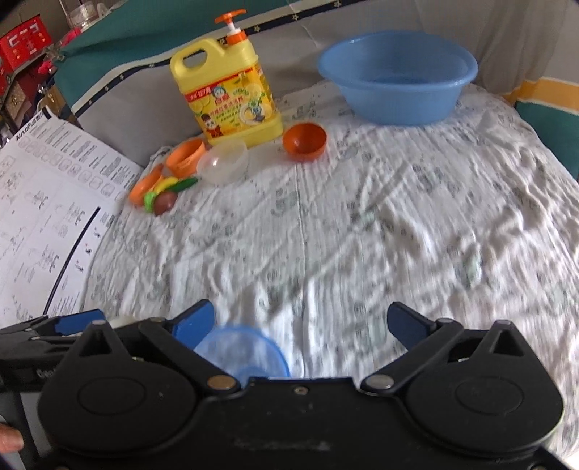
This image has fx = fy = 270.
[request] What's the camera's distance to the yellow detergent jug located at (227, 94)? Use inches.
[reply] 15.6 inches.
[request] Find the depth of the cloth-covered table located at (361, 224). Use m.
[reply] 0.293 metres, roughly.
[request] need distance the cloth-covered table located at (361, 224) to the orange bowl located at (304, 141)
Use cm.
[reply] Best guess: 18.1 centimetres.
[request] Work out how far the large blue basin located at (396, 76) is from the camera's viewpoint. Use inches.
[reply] That's 18.3 inches.
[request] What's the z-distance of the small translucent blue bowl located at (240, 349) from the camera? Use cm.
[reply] I'd estimate 24.2 centimetres.
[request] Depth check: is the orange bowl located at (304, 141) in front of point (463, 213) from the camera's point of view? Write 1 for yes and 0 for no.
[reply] 0
